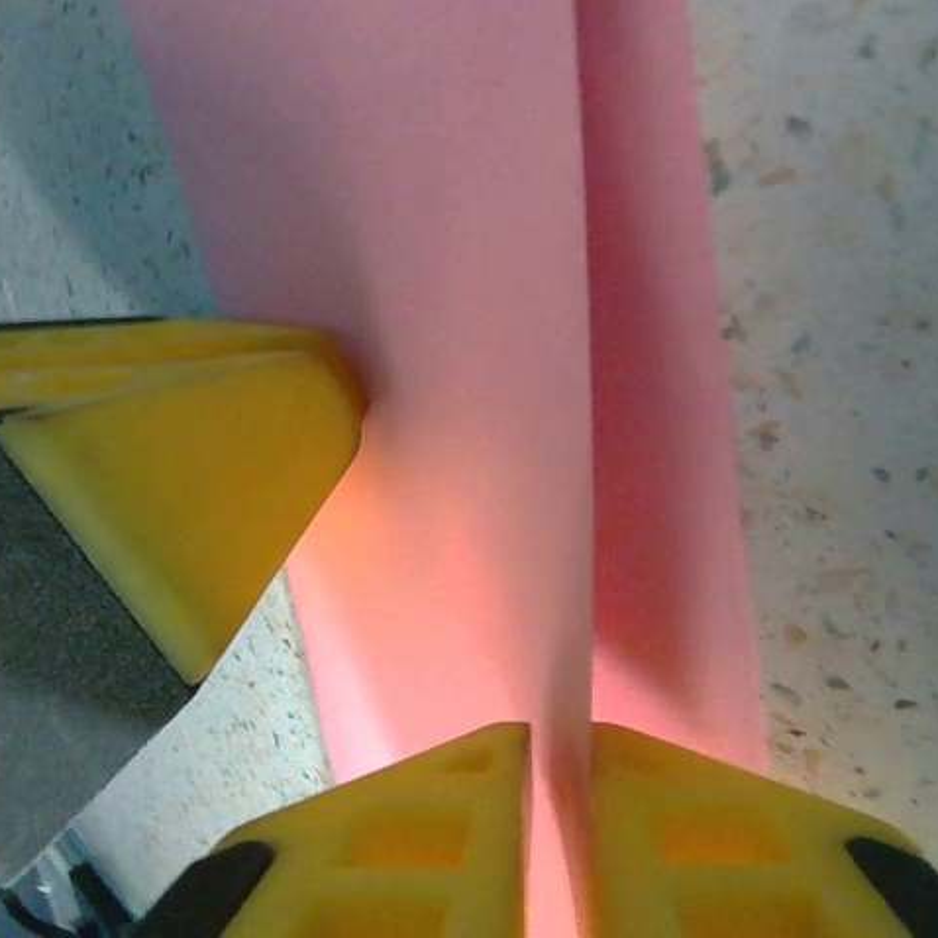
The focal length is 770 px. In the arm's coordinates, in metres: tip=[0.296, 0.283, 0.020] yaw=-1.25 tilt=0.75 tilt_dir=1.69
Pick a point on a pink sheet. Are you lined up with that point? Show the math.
Pink sheet: at (385, 154)
Going straight down, the gripper lands at: (605, 722)
Gap right in the picture ≈ -0.034 m
Gap up in the picture ≈ 0.070 m
Picture right, in the arm's axes = (cos(yaw), sin(yaw)) = (cos(-1.25), sin(-1.25)) = (0.315, -0.949)
Picture up, in the arm's axes = (-sin(yaw), cos(yaw)) = (0.949, 0.315)
Move = gap right × picture right + gap up × picture up = -0.034 × (0.315, -0.949) + 0.070 × (0.949, 0.315) = (0.056, 0.054) m
Goal = tip + move = (0.296, 0.283) + (0.056, 0.054) = (0.352, 0.337) m
Length of the move = √(0.056² + 0.054²) = 0.078 m
Lined up (within 0.02 m)? 0.078 ≥ 0.02, so no
